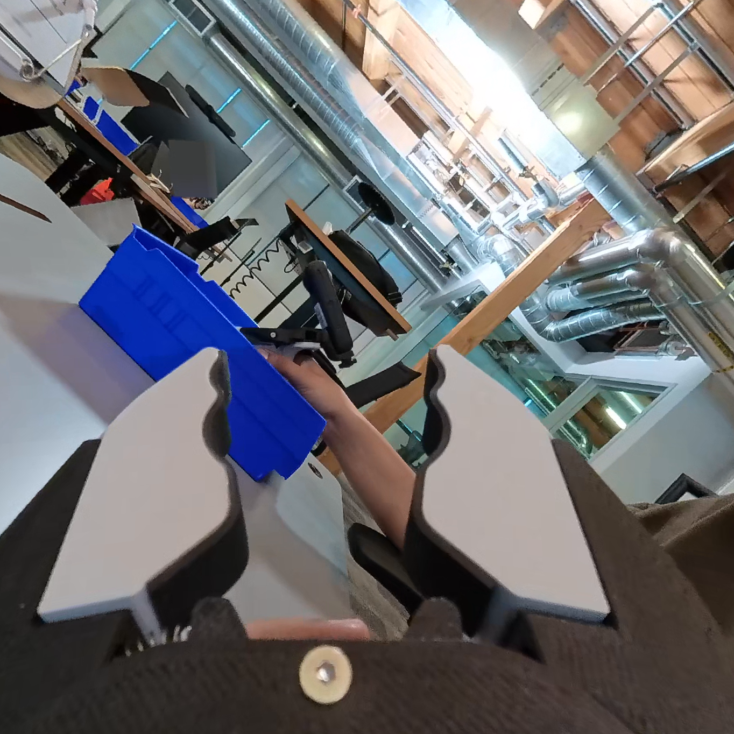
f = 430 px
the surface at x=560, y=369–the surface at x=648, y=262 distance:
2.3 m
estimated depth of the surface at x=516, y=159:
3.0 m
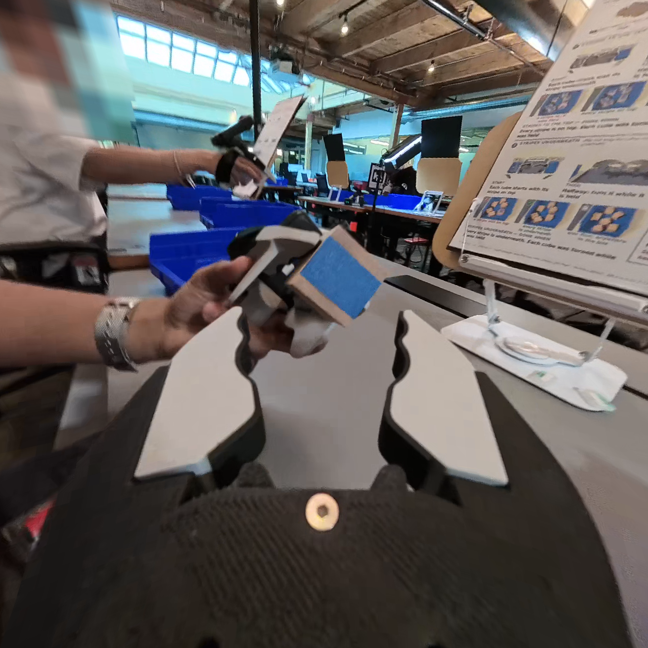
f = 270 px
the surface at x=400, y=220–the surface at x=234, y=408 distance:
2.4 m
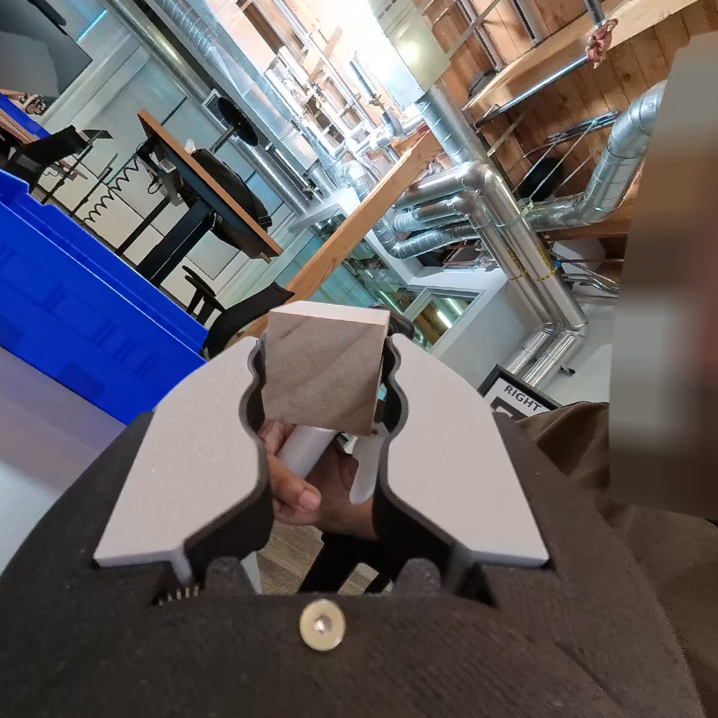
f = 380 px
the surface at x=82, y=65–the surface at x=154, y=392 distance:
6.4 m
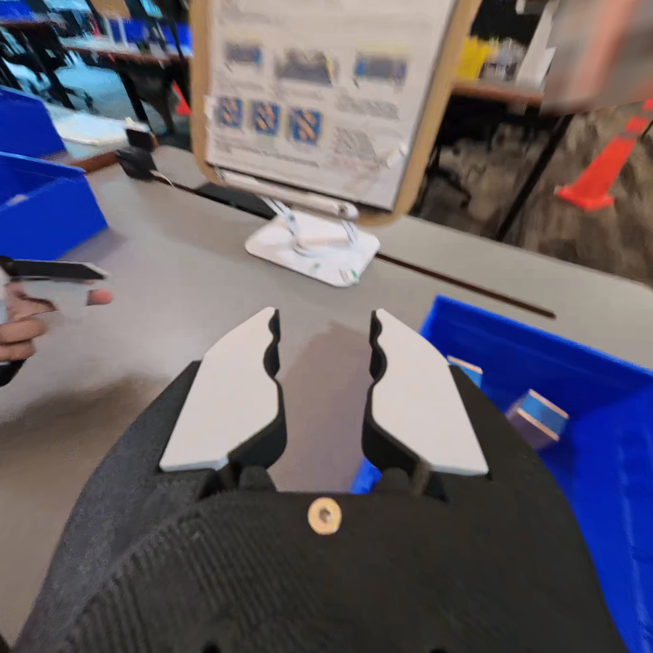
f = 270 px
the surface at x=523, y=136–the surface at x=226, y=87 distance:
4.2 m
